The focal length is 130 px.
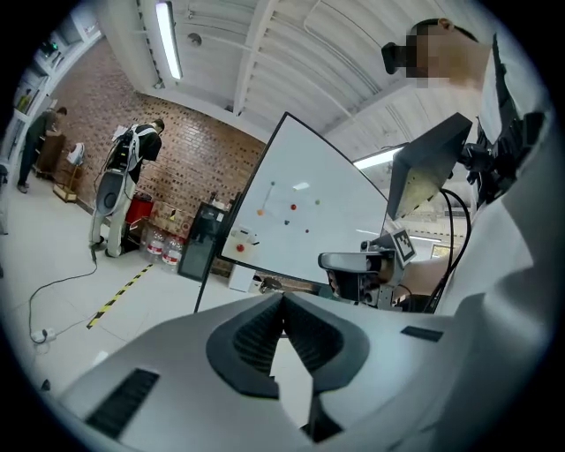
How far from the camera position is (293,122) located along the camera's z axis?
74.0cm

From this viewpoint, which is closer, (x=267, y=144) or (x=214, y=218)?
(x=267, y=144)

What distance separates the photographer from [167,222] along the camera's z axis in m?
1.509

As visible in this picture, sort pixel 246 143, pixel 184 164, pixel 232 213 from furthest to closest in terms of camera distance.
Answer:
1. pixel 246 143
2. pixel 184 164
3. pixel 232 213

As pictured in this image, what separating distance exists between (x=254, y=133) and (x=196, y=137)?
108.5 cm

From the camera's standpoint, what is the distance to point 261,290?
2.224 metres

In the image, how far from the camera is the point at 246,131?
222.4cm

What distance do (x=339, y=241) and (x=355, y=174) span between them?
1.819 ft

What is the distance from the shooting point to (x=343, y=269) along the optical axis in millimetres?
191

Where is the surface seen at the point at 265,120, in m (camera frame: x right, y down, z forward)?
(-0.344, -2.062, 2.320)

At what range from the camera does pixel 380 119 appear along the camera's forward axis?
4.430 feet

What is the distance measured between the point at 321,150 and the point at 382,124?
63.22 inches

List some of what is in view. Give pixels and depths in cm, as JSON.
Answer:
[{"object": "board", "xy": [301, 211], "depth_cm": 79.1}]

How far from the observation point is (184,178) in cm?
187.9

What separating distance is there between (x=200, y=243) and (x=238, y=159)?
61.54 inches

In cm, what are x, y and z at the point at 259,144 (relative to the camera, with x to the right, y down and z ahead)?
(-42.8, -149.1, 234.0)

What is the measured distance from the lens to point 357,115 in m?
1.338

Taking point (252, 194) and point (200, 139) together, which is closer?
point (252, 194)
